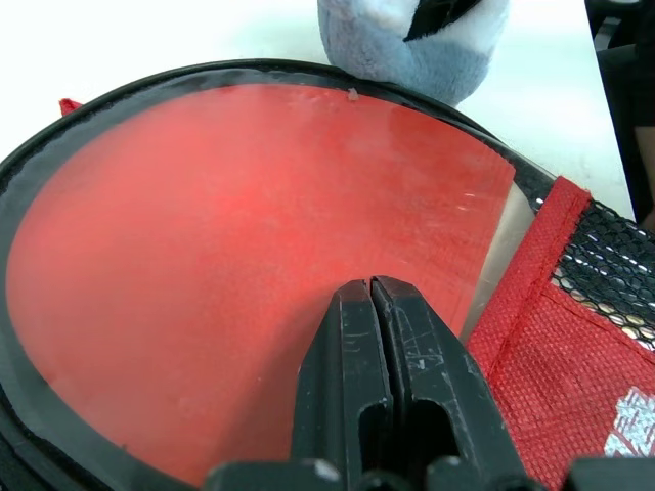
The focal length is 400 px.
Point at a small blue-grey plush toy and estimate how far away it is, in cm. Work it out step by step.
Location: (428, 46)
Endpoints: (326, 53), (491, 53)
Apparent size = 491 - 326 = 165 px
Real size: about 6.7 cm
Depth = focal length * real size / apparent size = 400 * 6.7 / 165 = 16.2 cm
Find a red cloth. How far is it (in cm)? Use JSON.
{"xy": [558, 365], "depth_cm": 9.9}
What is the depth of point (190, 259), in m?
0.112
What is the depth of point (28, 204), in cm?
12.1
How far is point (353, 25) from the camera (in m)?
0.147
